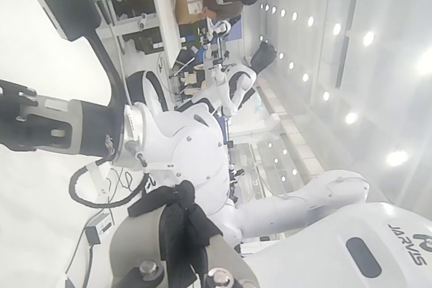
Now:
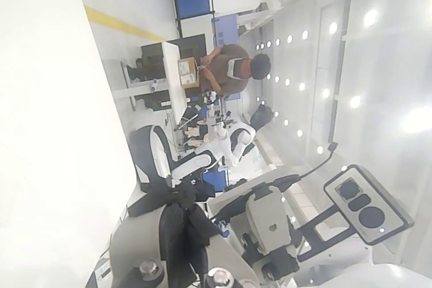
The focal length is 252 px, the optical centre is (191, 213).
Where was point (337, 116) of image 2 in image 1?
[347, 56]
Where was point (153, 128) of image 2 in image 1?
[145, 75]
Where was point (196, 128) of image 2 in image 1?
[193, 74]
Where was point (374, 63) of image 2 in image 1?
out of view
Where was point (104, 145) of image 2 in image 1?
[88, 88]
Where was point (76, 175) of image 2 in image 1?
hidden
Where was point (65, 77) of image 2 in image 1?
[33, 3]
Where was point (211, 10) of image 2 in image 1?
out of view
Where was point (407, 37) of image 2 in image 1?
out of view
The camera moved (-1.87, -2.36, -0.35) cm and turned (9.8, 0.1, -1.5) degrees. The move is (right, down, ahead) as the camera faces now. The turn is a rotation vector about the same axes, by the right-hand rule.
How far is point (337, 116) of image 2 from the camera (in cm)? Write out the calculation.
Same point in image 1: (347, 56)
Lens distortion: small
Without the rotation = (347, 56) rotated by (-9.8, -0.1, 1.5) degrees = (337, 114)
Disparity in y = 114 - 116 = -2 px, too small to triangulate
Depth by eye ≈ 499.1 cm
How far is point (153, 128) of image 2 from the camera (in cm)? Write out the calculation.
Same point in image 1: (145, 75)
Lens distortion: small
Without the rotation = (145, 75) rotated by (-9.8, -0.1, 1.5) degrees = (151, 126)
Disparity in x = 151 - 153 = -2 px, too small to triangulate
Depth by eye ≈ 243.4 cm
